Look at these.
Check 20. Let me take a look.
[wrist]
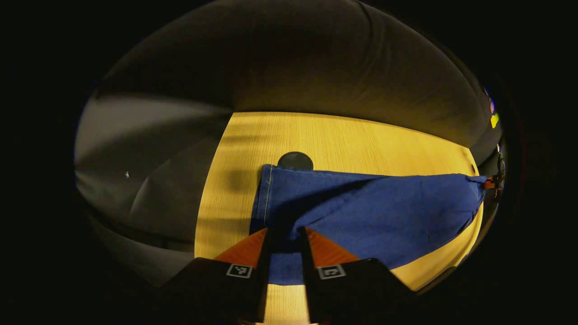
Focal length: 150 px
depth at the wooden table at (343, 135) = 11.0 in.
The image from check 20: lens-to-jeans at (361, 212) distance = 7.2 in.
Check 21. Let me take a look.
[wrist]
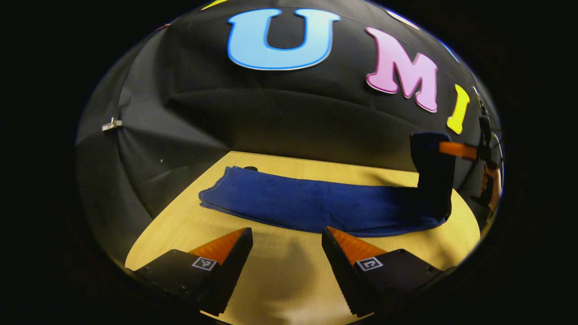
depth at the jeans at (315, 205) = 12.9 in.
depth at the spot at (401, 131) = 15.8 in.
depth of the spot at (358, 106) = 14.5 in.
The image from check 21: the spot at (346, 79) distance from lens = 12.2 in.
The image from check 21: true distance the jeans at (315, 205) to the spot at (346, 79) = 15.4 in.
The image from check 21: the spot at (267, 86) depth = 13.8 in.
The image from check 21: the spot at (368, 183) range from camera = 17.8 in.
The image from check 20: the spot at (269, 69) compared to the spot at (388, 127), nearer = The spot at (269, 69).
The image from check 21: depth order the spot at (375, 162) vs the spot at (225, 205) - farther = The spot at (375, 162).
